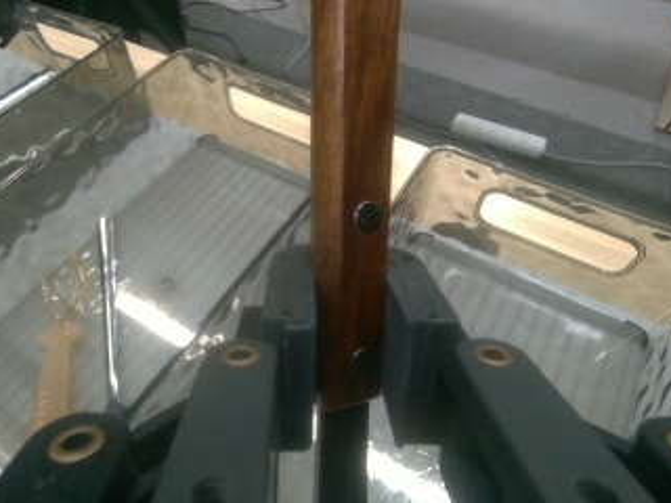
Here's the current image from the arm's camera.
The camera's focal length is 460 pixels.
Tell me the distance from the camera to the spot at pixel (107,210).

The camera is 310 millimetres from the spot at pixel (107,210).

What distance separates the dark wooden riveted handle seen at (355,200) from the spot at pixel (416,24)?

About 1897 millimetres, straight-line.

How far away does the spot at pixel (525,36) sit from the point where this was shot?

1710 millimetres from the camera.

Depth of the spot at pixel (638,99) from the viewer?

I'd estimate 1503 millimetres.

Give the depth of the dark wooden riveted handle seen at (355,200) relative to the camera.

It's 79 millimetres away.

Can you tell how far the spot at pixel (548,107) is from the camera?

Around 1466 millimetres.

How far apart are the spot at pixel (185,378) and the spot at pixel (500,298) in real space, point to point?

192 millimetres

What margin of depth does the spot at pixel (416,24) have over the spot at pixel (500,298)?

Around 1461 millimetres, I think.

